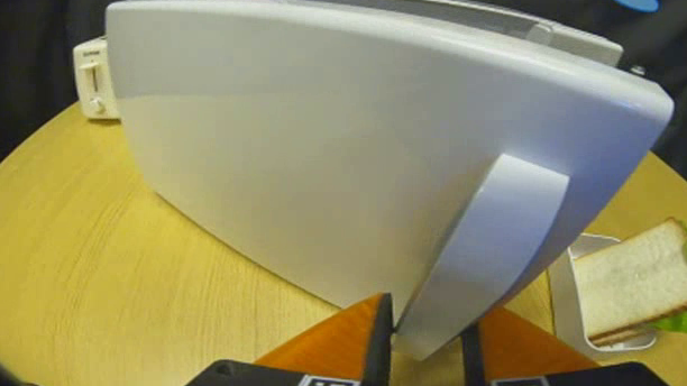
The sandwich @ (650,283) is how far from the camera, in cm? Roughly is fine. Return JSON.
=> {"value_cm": 16}
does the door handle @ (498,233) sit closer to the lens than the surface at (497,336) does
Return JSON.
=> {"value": true}
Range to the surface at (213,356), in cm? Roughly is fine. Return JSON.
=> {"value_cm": 21}
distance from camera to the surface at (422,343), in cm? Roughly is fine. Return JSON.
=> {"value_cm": 12}
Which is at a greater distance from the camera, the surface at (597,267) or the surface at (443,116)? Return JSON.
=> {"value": "surface at (597,267)"}
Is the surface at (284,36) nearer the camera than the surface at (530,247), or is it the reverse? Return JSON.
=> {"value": "surface at (530,247)"}
